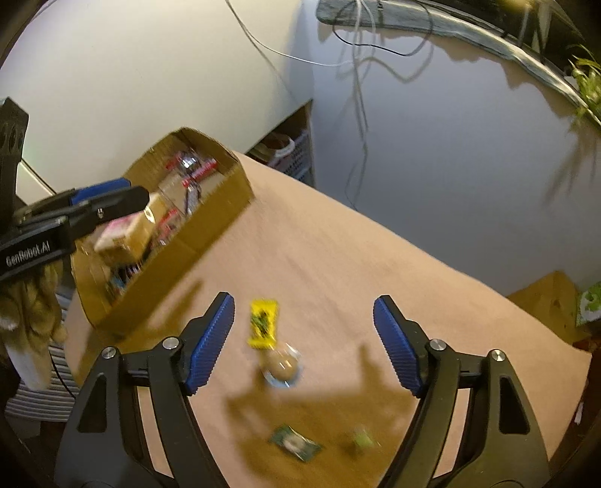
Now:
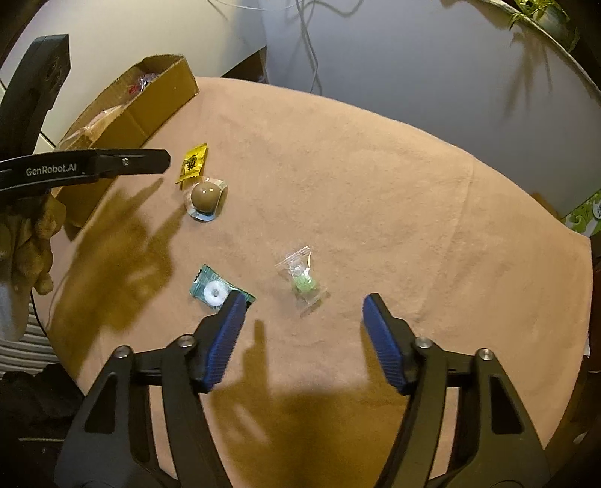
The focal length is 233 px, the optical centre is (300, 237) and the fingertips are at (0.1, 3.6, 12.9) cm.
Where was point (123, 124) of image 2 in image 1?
[169, 249]
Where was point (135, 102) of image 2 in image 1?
[187, 225]
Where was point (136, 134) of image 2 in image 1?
[182, 253]
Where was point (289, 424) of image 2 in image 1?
out of view
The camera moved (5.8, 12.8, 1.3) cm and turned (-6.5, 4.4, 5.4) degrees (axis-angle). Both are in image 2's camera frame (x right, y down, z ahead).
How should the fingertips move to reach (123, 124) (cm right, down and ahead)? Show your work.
In image 1: (169, 249)
Lens distortion: too large to triangulate
Depth: about 17.8 cm
Right of the camera: about -19.8 cm
Down from the camera: about -12.6 cm
From the fingertips = (right, down, depth) - fingertips = (-19.8, -12.6, 17.8) - (0.1, 3.6, 12.9) = (-19.9, -16.2, 4.9) cm
Between the fingers? no
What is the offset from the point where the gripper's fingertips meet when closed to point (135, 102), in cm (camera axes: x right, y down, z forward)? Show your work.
In image 1: (187, 225)
Lens distortion: too large to triangulate
Depth: about 17.4 cm
Right of the camera: about -18.3 cm
Down from the camera: about -15.0 cm
From the fingertips = (right, down, depth) - fingertips = (-18.3, -15.0, 17.4) - (0.1, 3.6, 12.9) = (-18.4, -18.6, 4.5) cm
Between the fingers? no
